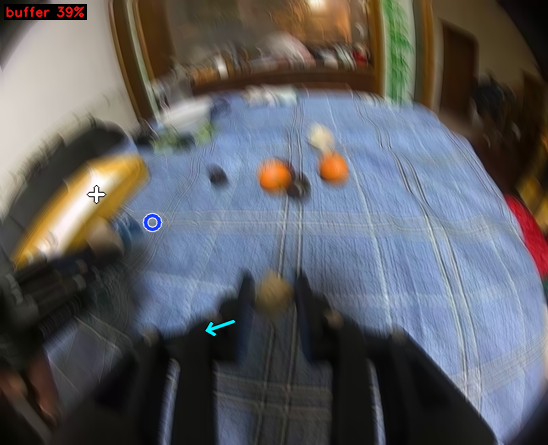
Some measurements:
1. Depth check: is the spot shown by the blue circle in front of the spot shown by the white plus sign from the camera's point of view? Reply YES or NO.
YES
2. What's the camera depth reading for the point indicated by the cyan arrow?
About 0.066 metres
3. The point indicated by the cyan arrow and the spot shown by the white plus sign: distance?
About 0.440 metres
